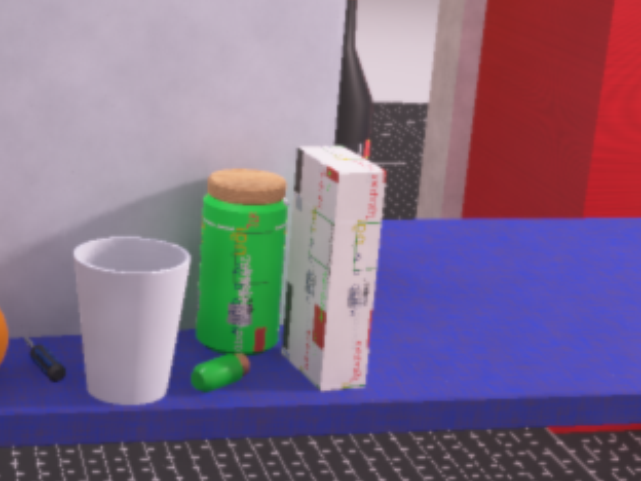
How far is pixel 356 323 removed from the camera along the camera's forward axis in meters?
1.09

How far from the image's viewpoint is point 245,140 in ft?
3.83

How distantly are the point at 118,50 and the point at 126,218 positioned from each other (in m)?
0.15

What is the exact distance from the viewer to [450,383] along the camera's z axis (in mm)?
1137

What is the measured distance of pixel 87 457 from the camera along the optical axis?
8.317 feet

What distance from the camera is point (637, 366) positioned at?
1.21m

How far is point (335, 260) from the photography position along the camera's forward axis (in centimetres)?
106.4

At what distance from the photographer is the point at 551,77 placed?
2818 millimetres

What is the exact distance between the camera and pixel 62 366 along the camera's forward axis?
106.3 centimetres

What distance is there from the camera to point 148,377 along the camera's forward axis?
103.4cm

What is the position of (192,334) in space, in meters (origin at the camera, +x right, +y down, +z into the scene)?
(-0.114, 0.083, 1.193)

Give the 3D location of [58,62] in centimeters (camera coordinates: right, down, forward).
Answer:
(-21.4, -14.6, 108.9)

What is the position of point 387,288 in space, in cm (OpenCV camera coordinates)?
(6.6, 4.8, 135.6)
